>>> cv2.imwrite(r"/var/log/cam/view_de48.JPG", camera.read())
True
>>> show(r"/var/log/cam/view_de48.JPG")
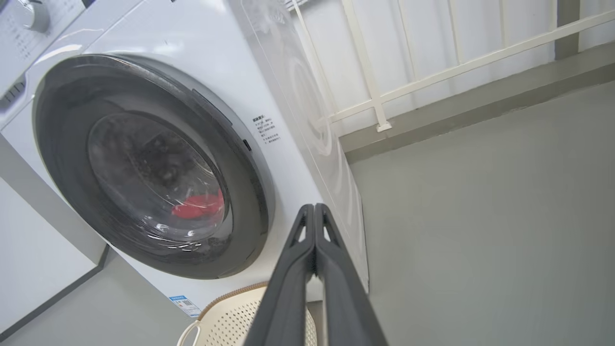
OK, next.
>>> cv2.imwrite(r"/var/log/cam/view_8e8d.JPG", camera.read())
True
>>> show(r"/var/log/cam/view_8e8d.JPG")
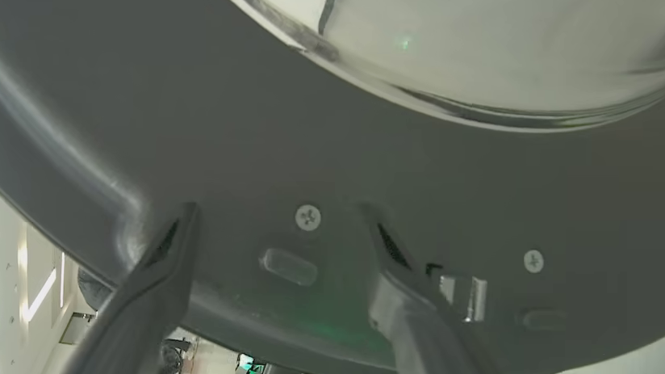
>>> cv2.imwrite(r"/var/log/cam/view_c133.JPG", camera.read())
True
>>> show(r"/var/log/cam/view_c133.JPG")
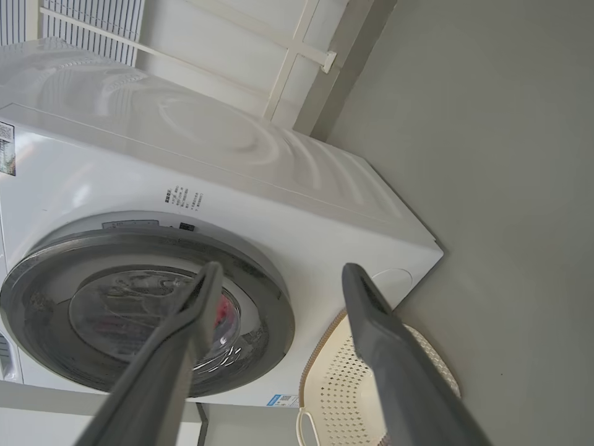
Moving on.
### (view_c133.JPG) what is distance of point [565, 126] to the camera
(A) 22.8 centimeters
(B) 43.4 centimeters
(B)

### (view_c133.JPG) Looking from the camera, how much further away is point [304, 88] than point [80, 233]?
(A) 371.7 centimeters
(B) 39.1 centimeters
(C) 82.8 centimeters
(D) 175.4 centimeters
(C)

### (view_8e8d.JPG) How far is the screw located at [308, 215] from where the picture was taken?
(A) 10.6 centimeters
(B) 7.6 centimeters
(A)

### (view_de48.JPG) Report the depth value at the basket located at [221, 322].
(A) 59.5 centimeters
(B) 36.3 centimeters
(A)

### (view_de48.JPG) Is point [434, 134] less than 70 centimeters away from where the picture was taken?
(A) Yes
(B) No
(B)

